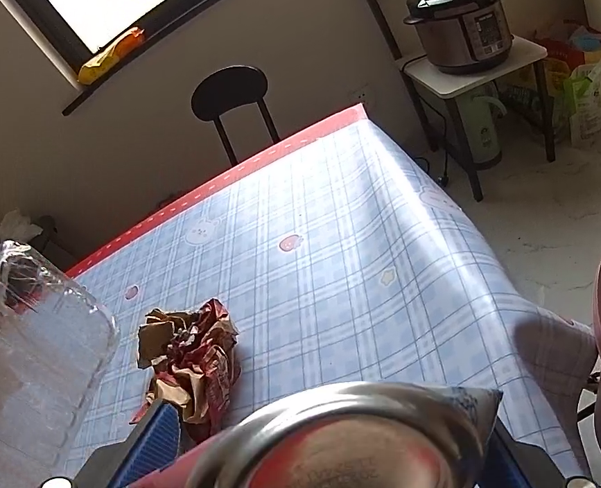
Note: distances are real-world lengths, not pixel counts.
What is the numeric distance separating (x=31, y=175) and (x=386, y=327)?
1.528 m

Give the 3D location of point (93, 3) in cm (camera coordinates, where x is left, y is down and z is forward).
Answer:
(71.4, -85.1, 118.7)

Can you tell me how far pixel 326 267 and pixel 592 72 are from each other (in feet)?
4.336

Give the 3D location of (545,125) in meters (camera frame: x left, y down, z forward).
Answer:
(-0.811, -0.419, 1.224)

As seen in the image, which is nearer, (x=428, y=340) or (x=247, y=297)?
(x=428, y=340)

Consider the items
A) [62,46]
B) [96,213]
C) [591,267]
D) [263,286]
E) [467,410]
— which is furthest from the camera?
[96,213]

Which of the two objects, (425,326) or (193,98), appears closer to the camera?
(425,326)

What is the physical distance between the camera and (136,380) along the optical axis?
1.503 ft

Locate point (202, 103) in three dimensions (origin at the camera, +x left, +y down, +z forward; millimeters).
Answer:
(268, -387, 1105)

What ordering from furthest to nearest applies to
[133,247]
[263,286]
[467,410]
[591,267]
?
[591,267], [133,247], [263,286], [467,410]

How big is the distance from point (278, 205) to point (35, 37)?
123.2 centimetres

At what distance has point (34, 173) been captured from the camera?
4.463ft

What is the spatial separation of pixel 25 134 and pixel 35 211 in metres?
0.326

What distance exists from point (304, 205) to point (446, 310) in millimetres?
260

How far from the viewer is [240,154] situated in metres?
1.523

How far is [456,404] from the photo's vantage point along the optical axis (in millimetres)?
79

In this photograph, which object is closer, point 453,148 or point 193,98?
point 193,98

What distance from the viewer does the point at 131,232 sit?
738mm

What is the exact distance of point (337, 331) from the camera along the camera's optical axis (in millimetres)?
361

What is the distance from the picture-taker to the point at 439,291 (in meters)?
0.299

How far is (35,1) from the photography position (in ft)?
3.566

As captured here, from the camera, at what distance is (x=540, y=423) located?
19.6 cm

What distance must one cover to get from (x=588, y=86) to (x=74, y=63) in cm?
174.7
